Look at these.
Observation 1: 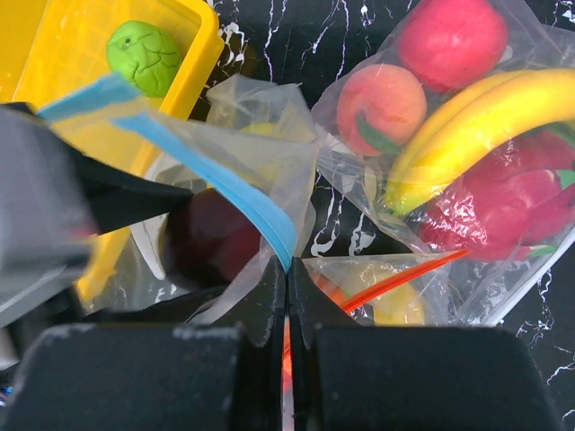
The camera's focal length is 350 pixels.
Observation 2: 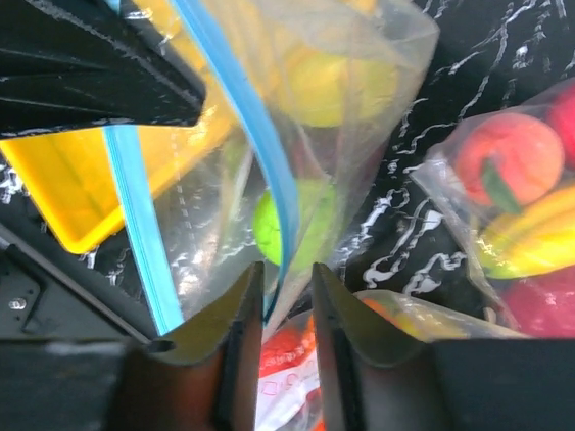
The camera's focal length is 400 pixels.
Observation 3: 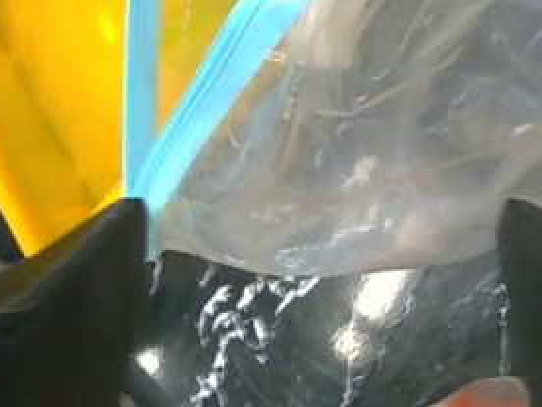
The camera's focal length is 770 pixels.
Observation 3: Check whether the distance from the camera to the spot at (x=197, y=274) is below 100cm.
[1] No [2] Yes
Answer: [2]
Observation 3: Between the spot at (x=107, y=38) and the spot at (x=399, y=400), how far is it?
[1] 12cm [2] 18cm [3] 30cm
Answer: [3]
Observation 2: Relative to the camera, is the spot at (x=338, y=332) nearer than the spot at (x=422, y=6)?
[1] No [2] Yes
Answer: [2]
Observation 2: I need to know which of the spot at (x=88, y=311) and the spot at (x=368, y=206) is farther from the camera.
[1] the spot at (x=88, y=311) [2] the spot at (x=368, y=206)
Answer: [1]
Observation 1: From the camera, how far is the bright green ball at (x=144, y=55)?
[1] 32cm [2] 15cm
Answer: [1]
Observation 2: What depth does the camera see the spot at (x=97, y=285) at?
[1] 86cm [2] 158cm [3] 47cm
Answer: [3]
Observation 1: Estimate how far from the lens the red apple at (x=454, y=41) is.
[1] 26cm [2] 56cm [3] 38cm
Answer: [1]
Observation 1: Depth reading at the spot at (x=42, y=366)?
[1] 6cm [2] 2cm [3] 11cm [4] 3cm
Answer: [4]
